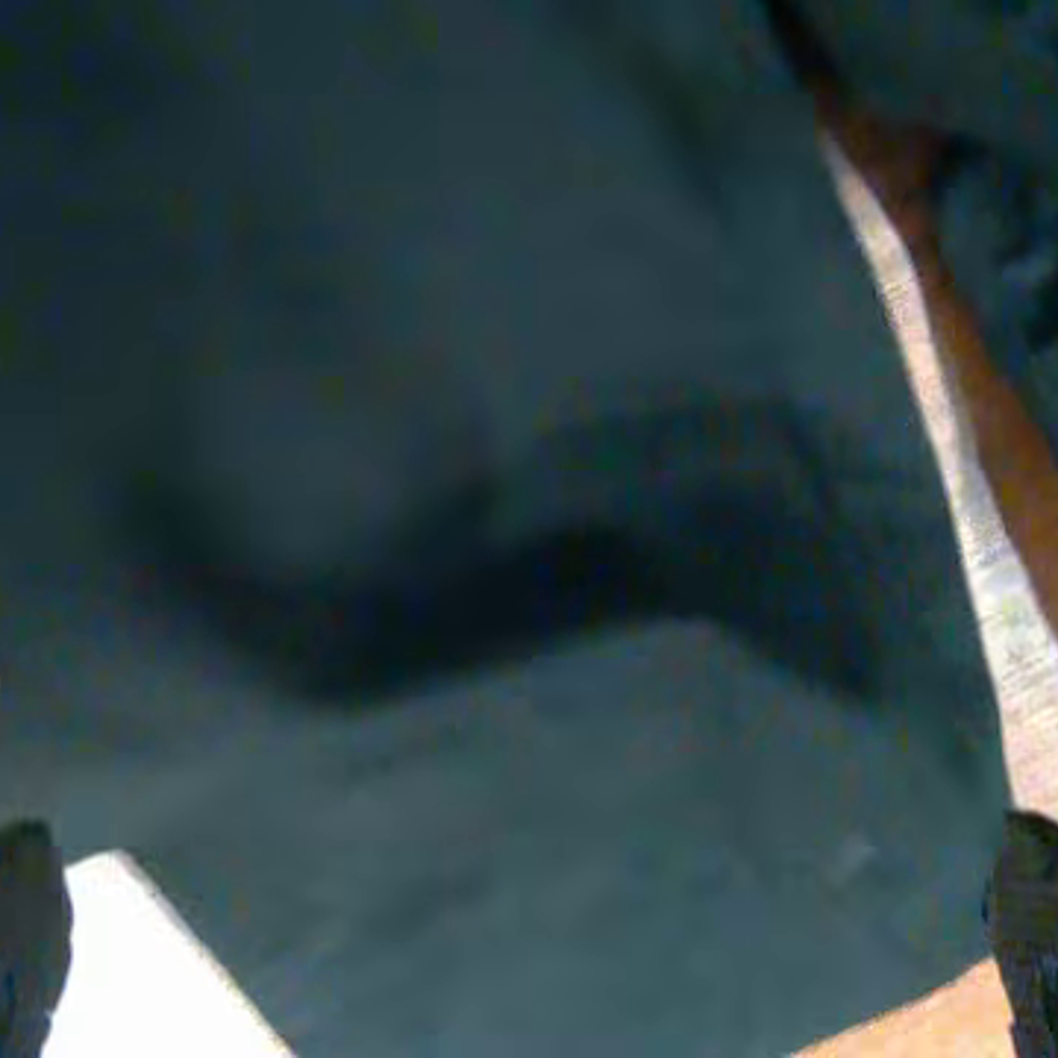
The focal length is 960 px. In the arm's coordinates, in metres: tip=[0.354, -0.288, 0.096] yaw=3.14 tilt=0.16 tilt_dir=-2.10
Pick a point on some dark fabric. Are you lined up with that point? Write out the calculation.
Dark fabric: at (327, 339)
Spot straight below the gripper: (490, 541)
Gap right in the picture ≈ -0.029 m
Gap up in the picture ≈ 0.040 m
Picture right, in the arm's axes = (cos(yaw), sin(yaw)) = (cos(3.14), sin(3.14)) = (-1.000, 0.002)
Picture up, in the arm's axes = (-sin(yaw), cos(yaw)) = (-0.002, -1.000)
Move = gap right · picture right + gap up · picture up = -0.029 · (-1.000, 0.002) + 0.040 · (-0.002, -1.000) = (0.029, -0.040) m
New position = tip + move = (0.354, -0.288) + (0.029, -0.040) = (0.383, -0.328) m
Length of the move = √(0.029² + (-0.040)²) = 0.049 m
Lined up (within 0.02 m)? 0.049 ≥ 0.02, so no
